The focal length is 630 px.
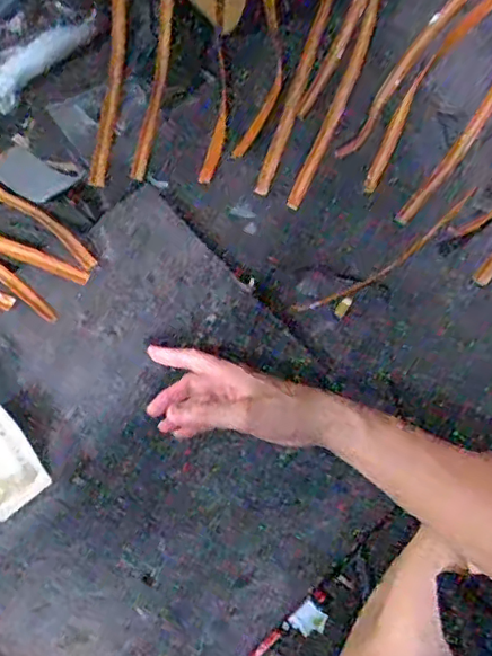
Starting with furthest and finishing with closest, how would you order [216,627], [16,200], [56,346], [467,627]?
[16,200] → [56,346] → [216,627] → [467,627]

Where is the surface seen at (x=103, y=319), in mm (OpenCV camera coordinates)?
(-146, -8, 622)

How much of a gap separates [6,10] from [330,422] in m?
0.624

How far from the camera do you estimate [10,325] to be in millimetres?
598

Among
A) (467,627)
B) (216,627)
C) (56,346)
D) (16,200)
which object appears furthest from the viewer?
(16,200)

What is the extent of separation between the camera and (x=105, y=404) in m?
0.596

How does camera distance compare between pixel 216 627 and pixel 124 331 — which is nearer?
pixel 216 627

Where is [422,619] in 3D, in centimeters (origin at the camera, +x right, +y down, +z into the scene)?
(13.2, 22.5, 50.6)

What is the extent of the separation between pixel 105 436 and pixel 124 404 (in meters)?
0.037

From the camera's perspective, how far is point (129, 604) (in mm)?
530

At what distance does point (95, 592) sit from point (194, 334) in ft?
0.856

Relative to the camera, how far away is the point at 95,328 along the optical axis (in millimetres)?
617

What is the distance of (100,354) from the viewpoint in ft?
2.008

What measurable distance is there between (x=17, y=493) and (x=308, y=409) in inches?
10.21

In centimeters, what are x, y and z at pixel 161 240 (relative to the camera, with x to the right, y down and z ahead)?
(-8.9, -8.9, 64.7)

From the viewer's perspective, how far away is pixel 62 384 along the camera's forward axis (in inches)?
23.38

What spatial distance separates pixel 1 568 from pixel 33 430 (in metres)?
0.127

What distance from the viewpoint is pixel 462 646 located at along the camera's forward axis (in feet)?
1.592

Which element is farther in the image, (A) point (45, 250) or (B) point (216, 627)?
(A) point (45, 250)

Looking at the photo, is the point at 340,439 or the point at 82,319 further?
the point at 82,319

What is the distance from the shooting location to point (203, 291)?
64.3 centimetres

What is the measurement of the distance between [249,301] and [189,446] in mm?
165

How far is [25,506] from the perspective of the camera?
1.779 ft
